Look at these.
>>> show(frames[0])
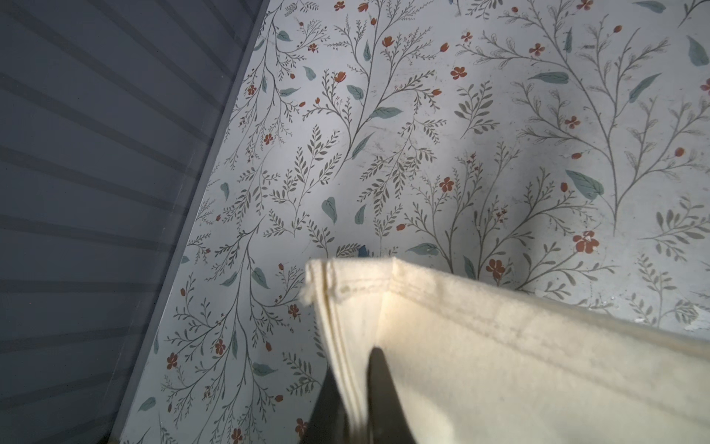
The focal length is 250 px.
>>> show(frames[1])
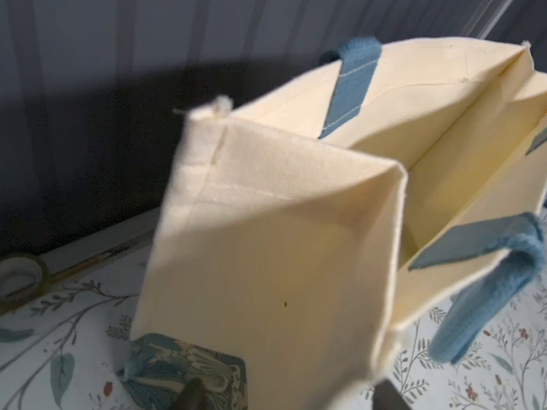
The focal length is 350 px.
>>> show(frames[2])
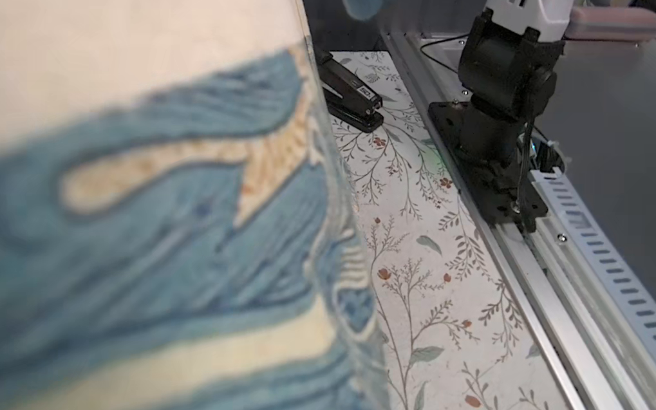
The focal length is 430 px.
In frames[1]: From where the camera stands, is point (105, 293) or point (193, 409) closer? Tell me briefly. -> Point (193, 409) is nearer.
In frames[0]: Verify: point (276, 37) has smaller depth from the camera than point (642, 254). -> No
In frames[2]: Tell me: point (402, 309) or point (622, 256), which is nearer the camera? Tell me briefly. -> Closer: point (402, 309)
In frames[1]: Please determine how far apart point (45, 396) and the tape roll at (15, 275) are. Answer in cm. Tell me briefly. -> Approximately 9.3 centimetres.
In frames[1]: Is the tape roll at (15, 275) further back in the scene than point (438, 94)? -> Yes
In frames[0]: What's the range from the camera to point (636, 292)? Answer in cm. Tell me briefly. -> 20.1 centimetres from the camera.
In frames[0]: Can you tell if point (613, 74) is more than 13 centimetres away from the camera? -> Yes
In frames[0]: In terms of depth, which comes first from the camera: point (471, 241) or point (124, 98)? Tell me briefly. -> Point (471, 241) is in front.
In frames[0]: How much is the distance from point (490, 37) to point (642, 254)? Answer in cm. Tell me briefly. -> Approximately 25.1 centimetres.
